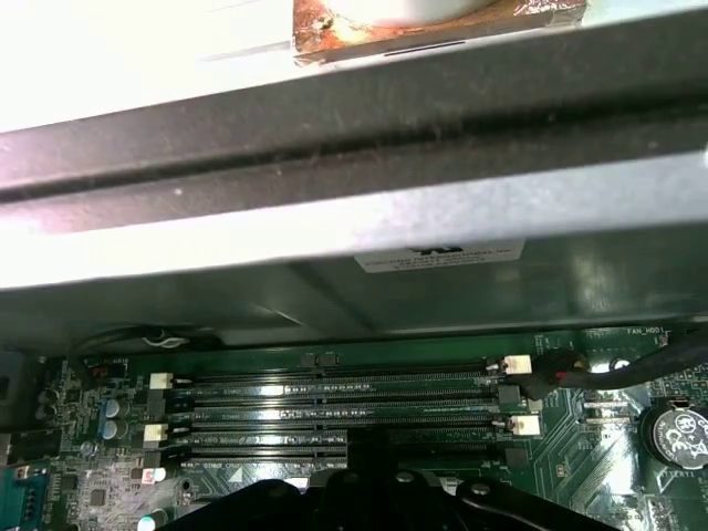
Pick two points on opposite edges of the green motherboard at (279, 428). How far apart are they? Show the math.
Physical span ≈ 25.4 cm
Edge pixels: (47, 428), (642, 428)
Span in the image = 642 - 47 = 595 px
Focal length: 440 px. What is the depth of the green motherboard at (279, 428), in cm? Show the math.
Depth = focal length * physical span / span in the image = 440 * 25.4 / 595 = 18.8 cm
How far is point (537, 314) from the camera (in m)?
0.147
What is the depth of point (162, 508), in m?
0.184
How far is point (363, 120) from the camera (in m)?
0.040
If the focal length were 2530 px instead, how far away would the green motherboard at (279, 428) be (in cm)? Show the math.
Depth = focal length * physical span / span in the image = 2530 * 25.4 / 595 = 108.0 cm
